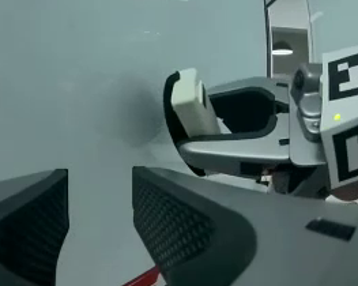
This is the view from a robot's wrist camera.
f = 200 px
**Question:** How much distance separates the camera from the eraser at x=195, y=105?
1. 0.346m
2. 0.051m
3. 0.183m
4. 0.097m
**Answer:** 3. 0.183m

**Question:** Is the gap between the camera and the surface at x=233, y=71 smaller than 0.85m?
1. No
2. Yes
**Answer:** 2. Yes

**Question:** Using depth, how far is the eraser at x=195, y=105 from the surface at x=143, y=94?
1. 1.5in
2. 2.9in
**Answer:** 2. 2.9in

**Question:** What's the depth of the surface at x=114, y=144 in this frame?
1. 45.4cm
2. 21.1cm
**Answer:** 2. 21.1cm

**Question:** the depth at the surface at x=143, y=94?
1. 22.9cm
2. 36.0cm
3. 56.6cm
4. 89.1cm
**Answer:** 1. 22.9cm

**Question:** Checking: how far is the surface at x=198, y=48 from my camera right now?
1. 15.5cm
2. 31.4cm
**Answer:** 2. 31.4cm

